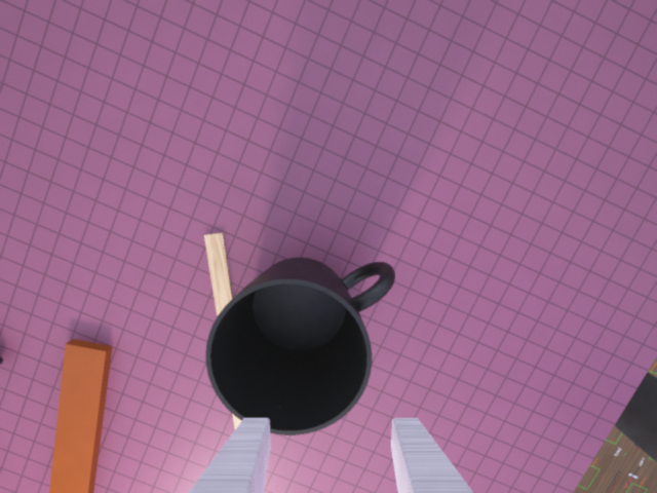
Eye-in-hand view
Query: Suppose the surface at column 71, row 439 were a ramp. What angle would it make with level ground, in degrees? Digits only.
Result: 0
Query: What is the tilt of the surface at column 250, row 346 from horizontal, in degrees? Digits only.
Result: 85
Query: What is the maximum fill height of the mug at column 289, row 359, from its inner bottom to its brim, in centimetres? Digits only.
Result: 9.8
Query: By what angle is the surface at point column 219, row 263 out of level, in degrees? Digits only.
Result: 0
